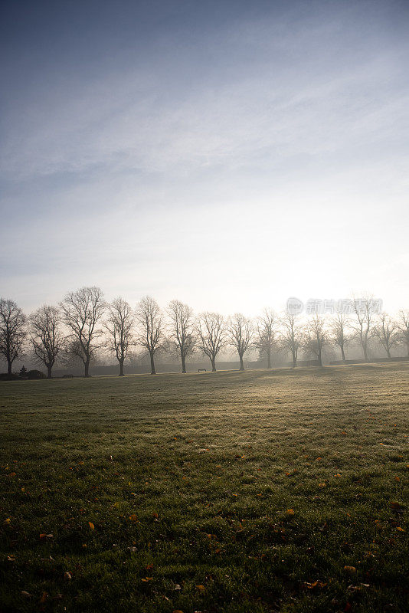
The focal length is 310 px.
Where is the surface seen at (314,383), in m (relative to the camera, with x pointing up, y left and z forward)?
(-7.45, -10.63, 29.56)

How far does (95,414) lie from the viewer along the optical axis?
16375 millimetres

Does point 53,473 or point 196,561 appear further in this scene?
point 53,473

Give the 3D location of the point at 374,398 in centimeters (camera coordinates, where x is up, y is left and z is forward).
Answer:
(-555, -1019, 1836)

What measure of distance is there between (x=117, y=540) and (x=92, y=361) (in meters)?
77.2

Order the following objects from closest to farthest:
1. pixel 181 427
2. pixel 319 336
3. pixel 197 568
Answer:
pixel 197 568, pixel 181 427, pixel 319 336

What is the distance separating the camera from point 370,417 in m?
13.8

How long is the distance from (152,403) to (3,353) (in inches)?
1955

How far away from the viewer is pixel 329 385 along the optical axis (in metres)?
26.8

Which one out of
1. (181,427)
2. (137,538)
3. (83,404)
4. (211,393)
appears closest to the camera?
(137,538)

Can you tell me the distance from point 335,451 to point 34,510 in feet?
26.8

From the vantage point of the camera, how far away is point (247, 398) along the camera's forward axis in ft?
70.9

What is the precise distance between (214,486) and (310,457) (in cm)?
335

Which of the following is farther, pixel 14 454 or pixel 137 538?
pixel 14 454

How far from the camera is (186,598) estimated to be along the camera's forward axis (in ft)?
13.4

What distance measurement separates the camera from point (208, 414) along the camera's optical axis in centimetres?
1611

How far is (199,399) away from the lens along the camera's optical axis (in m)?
21.5

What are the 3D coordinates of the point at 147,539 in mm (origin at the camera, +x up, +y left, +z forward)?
(-4122, 1012, 5418)

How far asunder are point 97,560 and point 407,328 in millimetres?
92403

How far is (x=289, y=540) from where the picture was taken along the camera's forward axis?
17.1 ft

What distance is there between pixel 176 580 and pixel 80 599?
130 cm

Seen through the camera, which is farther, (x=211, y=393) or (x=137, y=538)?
(x=211, y=393)

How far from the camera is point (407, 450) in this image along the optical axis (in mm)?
9148
